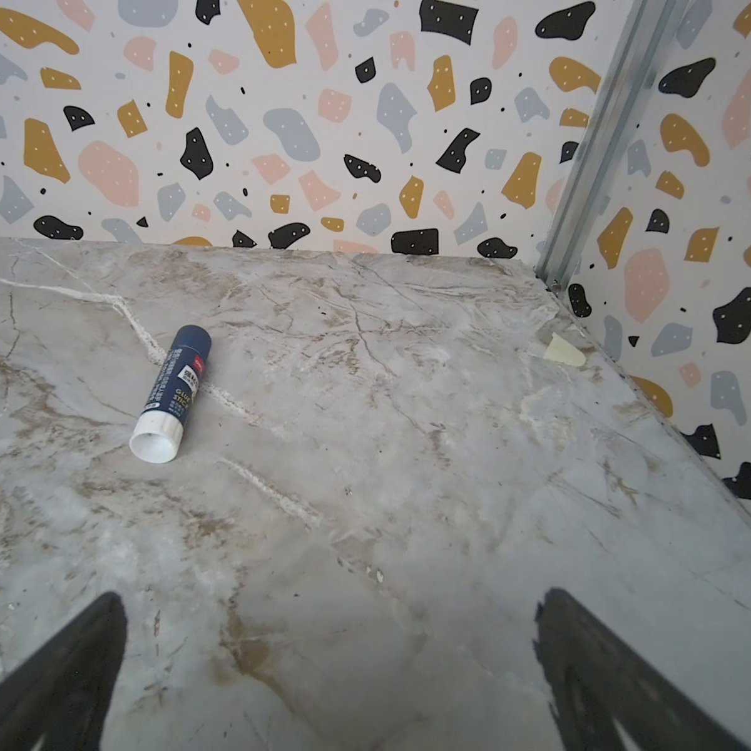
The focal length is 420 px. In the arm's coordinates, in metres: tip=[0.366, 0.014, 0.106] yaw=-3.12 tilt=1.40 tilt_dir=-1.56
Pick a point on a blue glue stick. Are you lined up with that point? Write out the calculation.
Blue glue stick: pixel (157, 436)
Spot straight below the gripper: (311, 749)
Offset right in the picture ≈ -0.089 m
Offset up in the picture ≈ 0.122 m
Picture right, in the arm's axes = (cos(yaw), sin(yaw)) = (cos(-3.12), sin(-3.12)) = (-1.000, -0.022)
Picture up, in the arm's axes = (-sin(yaw), cos(yaw)) = (0.022, -1.000)
Move = offset right · picture right + offset up · picture up = -0.089 · (-1.000, -0.022) + 0.122 · (0.022, -1.000) = (0.092, -0.120) m
Goal = tip + move = (0.366, 0.014) + (0.092, -0.120) = (0.458, -0.106) m
Length of the move = √(0.092² + (-0.120)²) = 0.151 m
Lined up (within 0.02 m)? 0.151 ≥ 0.02, so no
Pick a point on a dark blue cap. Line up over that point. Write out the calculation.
Dark blue cap: pixel (190, 337)
Spot straight below the gripper: (311, 749)
Offset right in the picture ≈ -0.090 m
Offset up in the picture ≈ 0.199 m
Picture right, in the arm's axes = (cos(yaw), sin(yaw)) = (cos(-3.12), sin(-3.12)) = (-1.000, -0.022)
Picture up, in the arm's axes = (-sin(yaw), cos(yaw)) = (0.022, -1.000)
Move = offset right · picture right + offset up · picture up = -0.090 · (-1.000, -0.022) + 0.199 · (0.022, -1.000) = (0.094, -0.197) m
Goal = tip + move = (0.366, 0.014) + (0.094, -0.197) = (0.460, -0.183) m
Length of the move = √(0.094² + (-0.197)²) = 0.218 m
Lined up already (within 0.02 m)? 0.218 ≥ 0.02, so no
